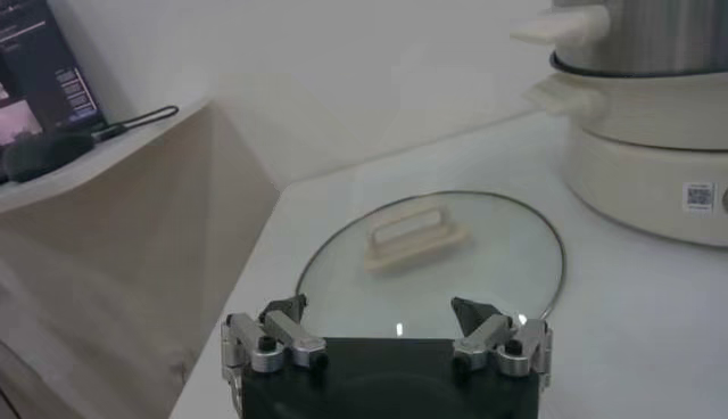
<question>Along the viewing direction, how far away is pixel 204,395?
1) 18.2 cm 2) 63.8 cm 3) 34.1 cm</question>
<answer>3</answer>
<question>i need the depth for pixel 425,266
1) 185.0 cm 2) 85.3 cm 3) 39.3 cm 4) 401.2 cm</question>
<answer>3</answer>
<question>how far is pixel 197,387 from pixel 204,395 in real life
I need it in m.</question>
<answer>0.016 m</answer>
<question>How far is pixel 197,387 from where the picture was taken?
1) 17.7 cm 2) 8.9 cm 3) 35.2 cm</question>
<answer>3</answer>
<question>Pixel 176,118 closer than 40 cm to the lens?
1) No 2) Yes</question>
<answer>1</answer>
